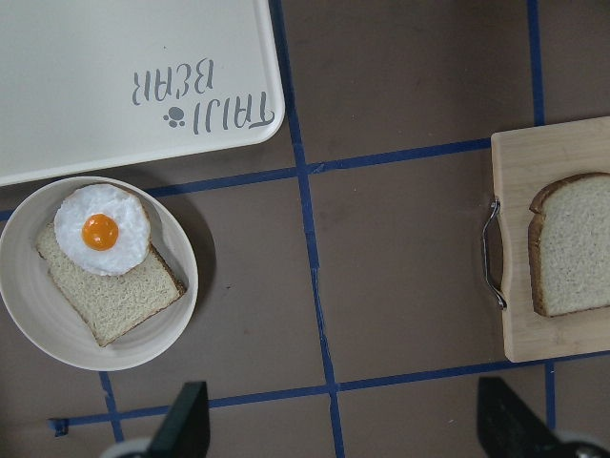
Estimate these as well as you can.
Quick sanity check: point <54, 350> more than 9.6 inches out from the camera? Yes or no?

Yes

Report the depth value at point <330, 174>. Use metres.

0.444 metres

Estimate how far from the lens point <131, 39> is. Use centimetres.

42.0 centimetres

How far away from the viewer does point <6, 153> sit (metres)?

0.440 metres

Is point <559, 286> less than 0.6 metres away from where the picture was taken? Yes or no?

Yes

